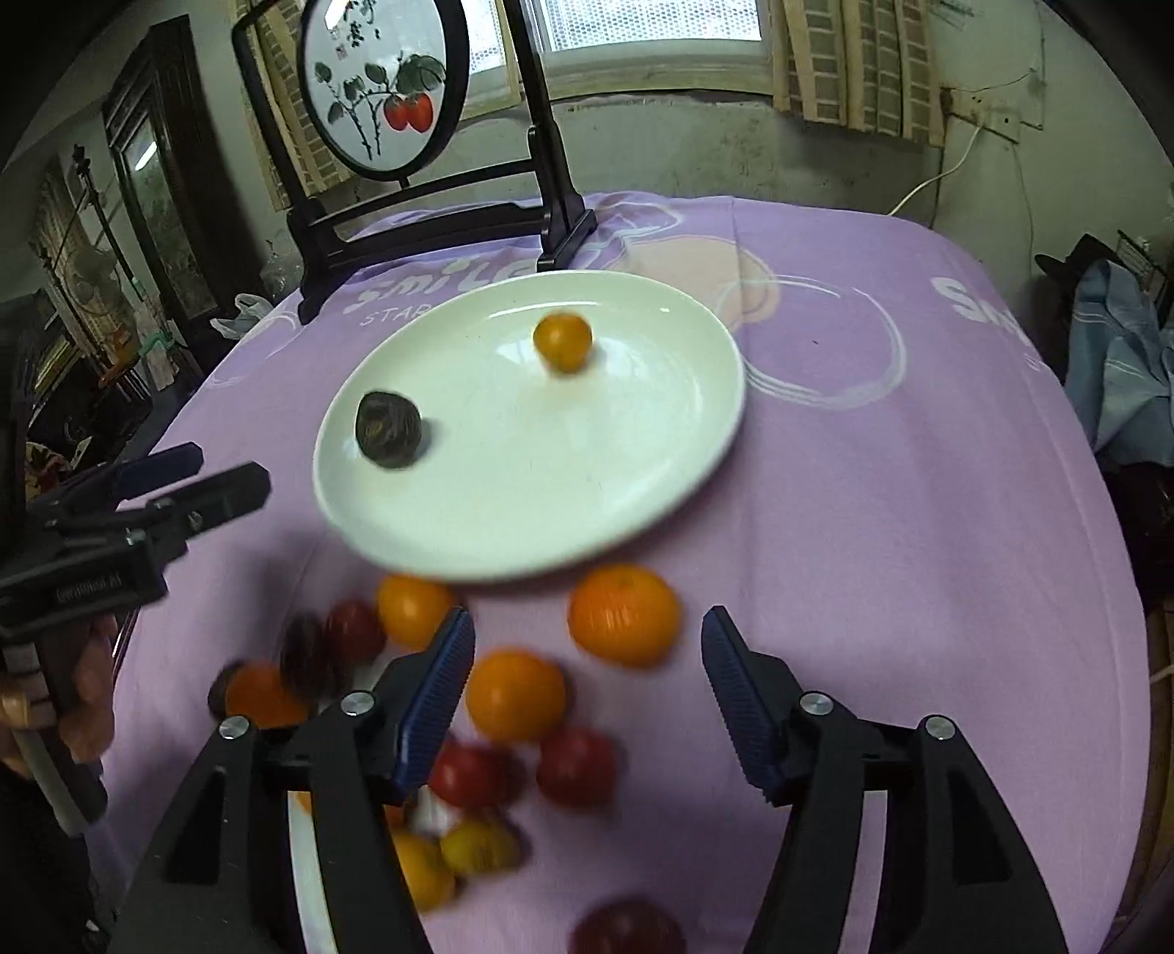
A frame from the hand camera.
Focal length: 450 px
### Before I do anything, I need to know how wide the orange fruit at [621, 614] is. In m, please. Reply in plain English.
In reality, the orange fruit at [621, 614] is 0.042 metres wide.

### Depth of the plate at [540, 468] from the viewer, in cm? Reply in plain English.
In camera coordinates, the plate at [540, 468] has a depth of 23.7 centimetres.

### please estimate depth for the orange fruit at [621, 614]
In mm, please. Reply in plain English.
The estimated depth of the orange fruit at [621, 614] from the camera is 157 millimetres.

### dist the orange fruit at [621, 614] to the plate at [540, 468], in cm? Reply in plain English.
A straight line from the orange fruit at [621, 614] to the plate at [540, 468] would be 10.5 centimetres long.

